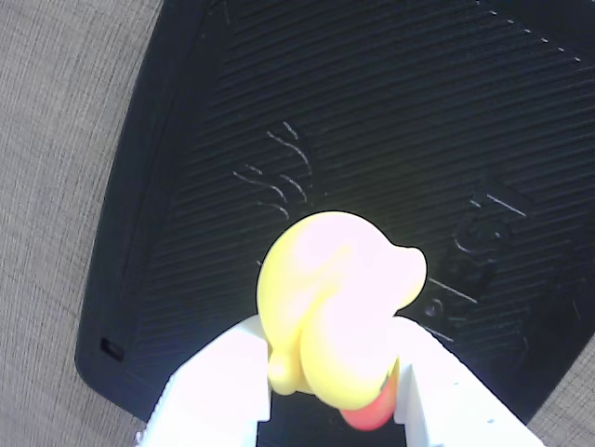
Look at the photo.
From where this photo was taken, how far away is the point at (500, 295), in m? Its depth is about 0.101m.
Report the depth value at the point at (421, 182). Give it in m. It's 0.097m away.
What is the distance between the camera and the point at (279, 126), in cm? I'd estimate 10.1cm.
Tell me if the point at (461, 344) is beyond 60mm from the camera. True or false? true
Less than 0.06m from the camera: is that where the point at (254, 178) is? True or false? false
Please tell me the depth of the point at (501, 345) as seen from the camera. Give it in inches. Somewhere near 4.1in.
